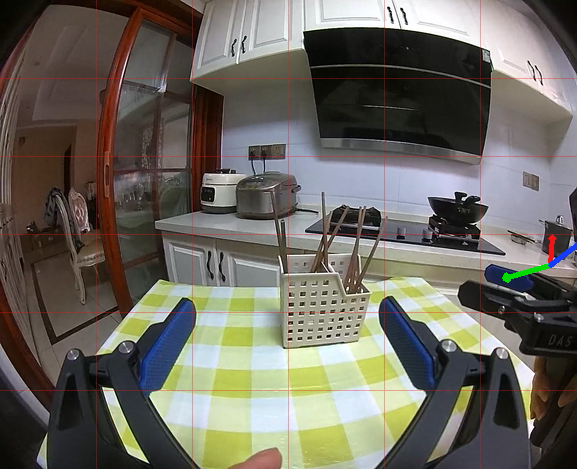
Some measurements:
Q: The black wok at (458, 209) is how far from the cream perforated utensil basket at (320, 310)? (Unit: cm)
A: around 72.6 cm
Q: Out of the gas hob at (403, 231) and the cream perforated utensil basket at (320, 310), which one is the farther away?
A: the gas hob
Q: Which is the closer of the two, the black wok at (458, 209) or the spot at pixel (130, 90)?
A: the black wok at (458, 209)
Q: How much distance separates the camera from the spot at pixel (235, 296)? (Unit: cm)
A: around 52.5 cm
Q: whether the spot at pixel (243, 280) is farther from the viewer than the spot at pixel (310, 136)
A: no
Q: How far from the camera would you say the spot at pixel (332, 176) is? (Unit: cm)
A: around 122.0 cm
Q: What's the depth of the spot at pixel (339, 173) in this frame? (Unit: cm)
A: around 120.1 cm
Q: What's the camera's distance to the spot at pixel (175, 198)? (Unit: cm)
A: around 132.7 cm
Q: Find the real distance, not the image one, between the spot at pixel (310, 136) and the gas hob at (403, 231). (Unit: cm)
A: around 81.0 cm
